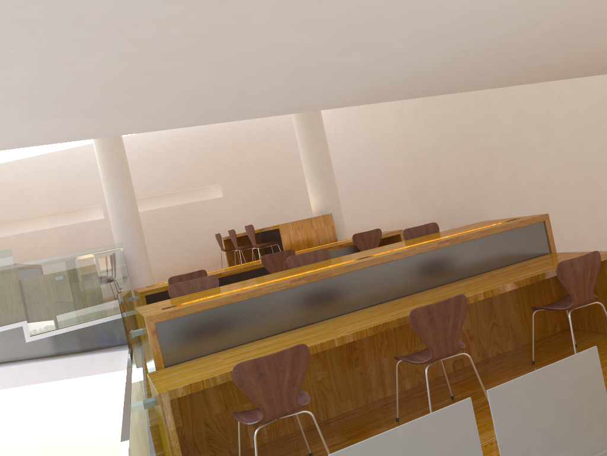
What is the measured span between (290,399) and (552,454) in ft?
4.03

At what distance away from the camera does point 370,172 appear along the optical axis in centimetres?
933

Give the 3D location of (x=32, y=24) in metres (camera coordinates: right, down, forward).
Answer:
(-0.32, -0.24, 0.61)

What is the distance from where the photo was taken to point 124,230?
7.68 metres

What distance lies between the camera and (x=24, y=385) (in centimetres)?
541

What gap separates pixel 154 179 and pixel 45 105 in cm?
915

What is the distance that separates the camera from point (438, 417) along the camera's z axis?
1.46 meters

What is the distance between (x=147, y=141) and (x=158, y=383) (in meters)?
7.75

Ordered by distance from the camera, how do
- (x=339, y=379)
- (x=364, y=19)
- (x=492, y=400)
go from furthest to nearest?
(x=339, y=379)
(x=492, y=400)
(x=364, y=19)

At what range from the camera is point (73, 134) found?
114cm

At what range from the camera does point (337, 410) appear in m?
3.38

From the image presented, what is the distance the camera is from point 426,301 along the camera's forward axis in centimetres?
334

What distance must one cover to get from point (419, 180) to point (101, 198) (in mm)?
5538

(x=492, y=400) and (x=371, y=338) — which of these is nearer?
(x=492, y=400)

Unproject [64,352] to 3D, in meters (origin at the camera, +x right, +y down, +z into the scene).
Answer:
(-2.66, 1.39, 5.84)

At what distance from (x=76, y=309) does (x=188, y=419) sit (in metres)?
3.24

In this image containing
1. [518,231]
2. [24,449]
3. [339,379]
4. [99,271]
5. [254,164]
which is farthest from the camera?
[254,164]

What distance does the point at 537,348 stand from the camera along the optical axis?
12.6 feet

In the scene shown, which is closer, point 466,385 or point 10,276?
point 466,385

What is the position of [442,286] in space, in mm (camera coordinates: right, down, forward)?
(990, 416, 3745)

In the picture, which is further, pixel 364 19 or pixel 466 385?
pixel 466 385

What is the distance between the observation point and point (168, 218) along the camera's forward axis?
32.1 feet

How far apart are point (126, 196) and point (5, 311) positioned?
2708mm
